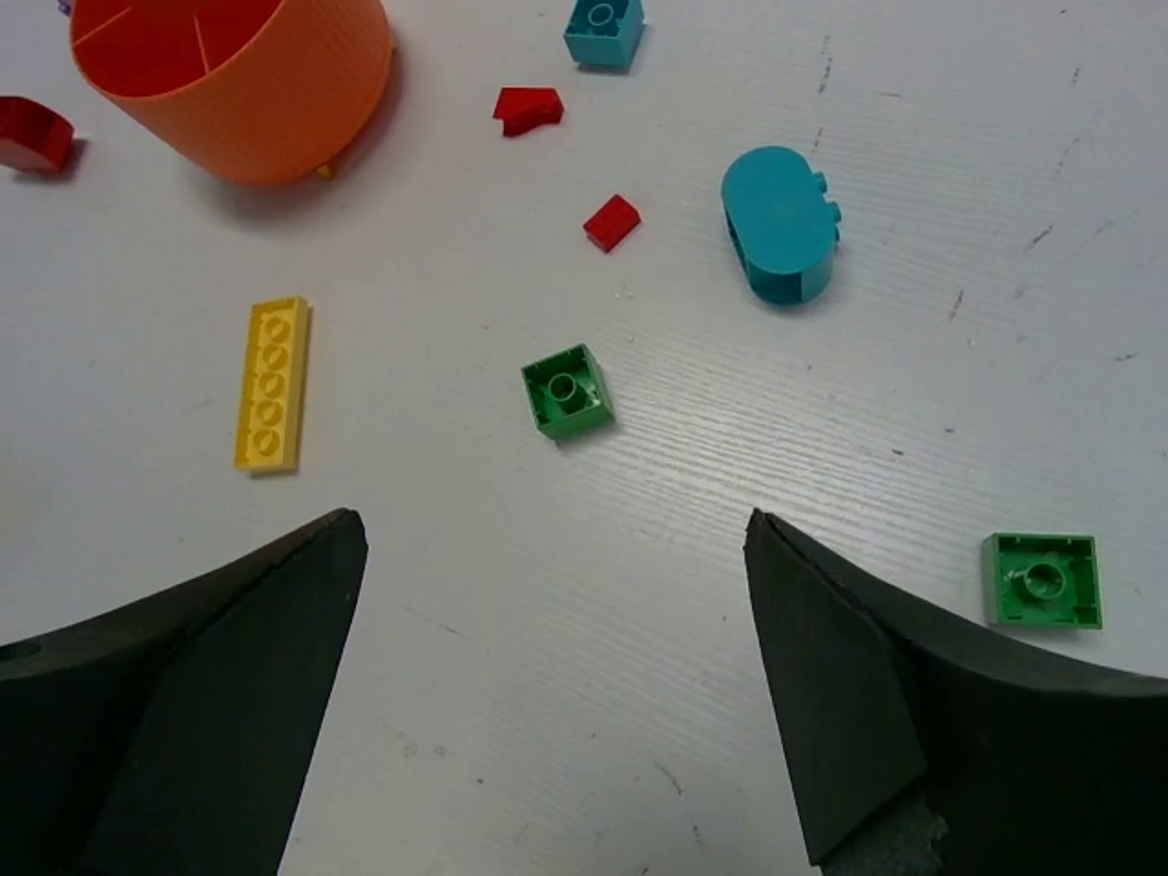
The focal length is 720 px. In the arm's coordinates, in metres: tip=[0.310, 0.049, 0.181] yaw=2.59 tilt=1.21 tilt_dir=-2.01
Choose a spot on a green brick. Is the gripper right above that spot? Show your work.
Green brick: at (1041, 575)
Where the gripper would land: (680, 601)
Offset right in the picture ≈ 0.135 m
Offset up in the picture ≈ 0.006 m
Picture right, in the arm's axes = (cos(yaw), sin(yaw)) = (cos(2.59), sin(2.59)) = (-0.852, 0.524)
Picture up, in the arm's axes = (-sin(yaw), cos(yaw)) = (-0.524, -0.852)
Move = offset right × picture right + offset up × picture up = 0.135 × (-0.852, 0.524) + 0.006 × (-0.524, -0.852) = (-0.118, 0.066) m
Goal = tip + move = (0.310, 0.049) + (-0.118, 0.066) = (0.192, 0.115) m
Distance to move = √((-0.118)² + 0.066²) = 0.135 m
Lined up (within 0.02 m)? 0.135 ≥ 0.02, so no
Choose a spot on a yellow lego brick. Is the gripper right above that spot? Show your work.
Yellow lego brick: at (265, 437)
Where the gripper would land: (680, 601)
Offset right in the picture ≈ -0.217 m
Offset up in the picture ≈ 0.088 m
Picture right, in the arm's axes = (cos(yaw), sin(yaw)) = (cos(2.59), sin(2.59)) = (-0.852, 0.524)
Picture up, in the arm's axes = (-sin(yaw), cos(yaw)) = (-0.524, -0.852)
Move = offset right × picture right + offset up × picture up = -0.217 × (-0.852, 0.524) + 0.088 × (-0.524, -0.852) = (0.139, -0.189) m
Goal = tip + move = (0.310, 0.049) + (0.139, -0.189) = (0.449, -0.140) m
Distance to move = √(0.139² + (-0.189)²) = 0.235 m
Lined up (within 0.02 m)? 0.235 ≥ 0.02, so no
